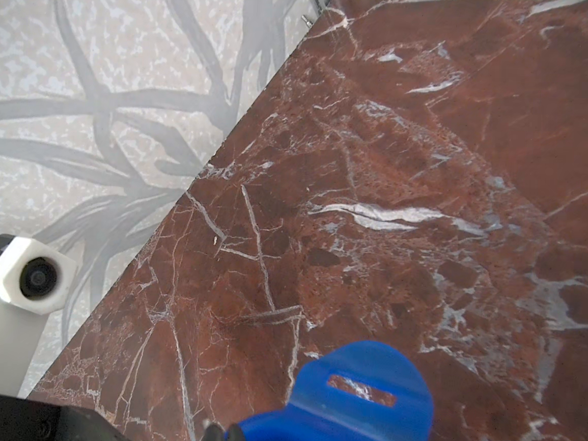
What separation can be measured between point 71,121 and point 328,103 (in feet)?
0.930

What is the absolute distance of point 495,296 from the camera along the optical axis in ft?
0.736

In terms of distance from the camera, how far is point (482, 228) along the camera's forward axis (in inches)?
9.65

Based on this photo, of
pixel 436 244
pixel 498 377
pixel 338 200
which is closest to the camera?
pixel 498 377

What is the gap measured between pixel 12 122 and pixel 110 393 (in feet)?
0.950

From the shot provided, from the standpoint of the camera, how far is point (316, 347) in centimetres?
25.2

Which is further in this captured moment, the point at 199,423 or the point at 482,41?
the point at 482,41

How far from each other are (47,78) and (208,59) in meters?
0.189

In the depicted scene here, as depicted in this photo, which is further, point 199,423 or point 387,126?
point 387,126

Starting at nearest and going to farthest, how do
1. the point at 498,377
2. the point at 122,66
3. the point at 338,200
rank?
the point at 498,377, the point at 338,200, the point at 122,66

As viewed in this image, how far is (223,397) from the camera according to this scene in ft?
0.865

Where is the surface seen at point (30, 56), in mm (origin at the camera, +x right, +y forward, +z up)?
(-265, 308, 156)

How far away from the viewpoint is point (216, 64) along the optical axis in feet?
1.443

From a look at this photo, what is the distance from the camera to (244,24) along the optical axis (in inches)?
17.44

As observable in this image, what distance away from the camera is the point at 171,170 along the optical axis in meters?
0.459

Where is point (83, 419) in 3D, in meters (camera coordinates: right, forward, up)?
(-0.101, 0.144, -0.090)

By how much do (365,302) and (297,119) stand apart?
0.199 meters

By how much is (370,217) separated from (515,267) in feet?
0.300

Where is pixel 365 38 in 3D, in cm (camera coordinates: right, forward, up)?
(6.6, 38.0, 17.0)

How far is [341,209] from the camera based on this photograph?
0.980 feet

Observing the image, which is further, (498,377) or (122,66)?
(122,66)

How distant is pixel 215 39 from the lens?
1.400 feet

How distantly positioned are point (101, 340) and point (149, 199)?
187mm
